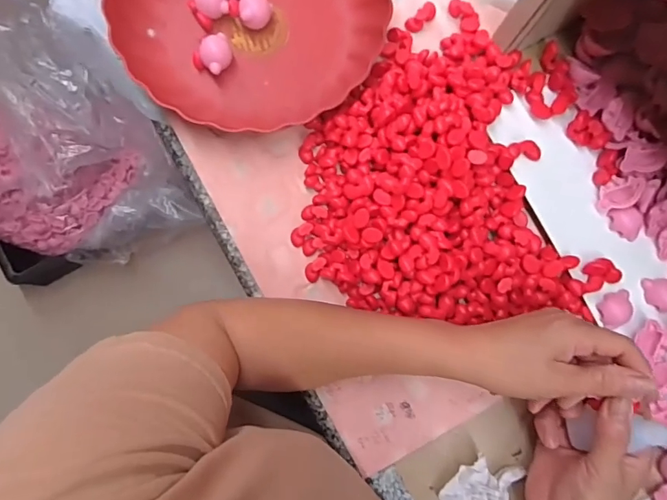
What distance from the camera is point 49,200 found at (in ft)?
3.020

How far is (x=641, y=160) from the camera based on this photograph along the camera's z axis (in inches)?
16.19

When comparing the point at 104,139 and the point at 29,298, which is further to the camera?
the point at 29,298

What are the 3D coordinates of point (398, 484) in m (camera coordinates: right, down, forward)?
(0.057, 0.207, 0.398)

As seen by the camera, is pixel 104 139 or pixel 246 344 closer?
pixel 246 344

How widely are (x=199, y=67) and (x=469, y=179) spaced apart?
10.53 inches

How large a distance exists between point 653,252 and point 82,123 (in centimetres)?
97.0

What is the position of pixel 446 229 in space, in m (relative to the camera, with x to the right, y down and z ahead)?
(0.095, -0.017, 0.394)

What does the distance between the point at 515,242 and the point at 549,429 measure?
0.501 feet

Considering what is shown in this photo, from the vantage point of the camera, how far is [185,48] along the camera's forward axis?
0.439 meters

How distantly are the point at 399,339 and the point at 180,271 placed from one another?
1.201m

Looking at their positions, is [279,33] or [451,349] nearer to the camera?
[451,349]

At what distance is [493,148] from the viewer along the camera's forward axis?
41.4 cm

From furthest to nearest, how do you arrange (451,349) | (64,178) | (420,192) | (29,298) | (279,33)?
(29,298)
(64,178)
(279,33)
(420,192)
(451,349)

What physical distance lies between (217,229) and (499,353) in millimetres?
262

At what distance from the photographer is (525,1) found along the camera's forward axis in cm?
38.4

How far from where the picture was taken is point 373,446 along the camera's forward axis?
1.315 feet

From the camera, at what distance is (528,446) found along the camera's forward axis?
0.402 metres

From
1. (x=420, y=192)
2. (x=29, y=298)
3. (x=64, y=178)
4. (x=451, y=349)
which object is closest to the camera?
(x=451, y=349)

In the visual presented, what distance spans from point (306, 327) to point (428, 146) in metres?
0.180

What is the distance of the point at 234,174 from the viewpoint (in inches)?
16.37

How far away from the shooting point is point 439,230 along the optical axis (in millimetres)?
395

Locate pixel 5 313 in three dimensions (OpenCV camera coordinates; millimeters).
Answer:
(-934, 182, 1234)
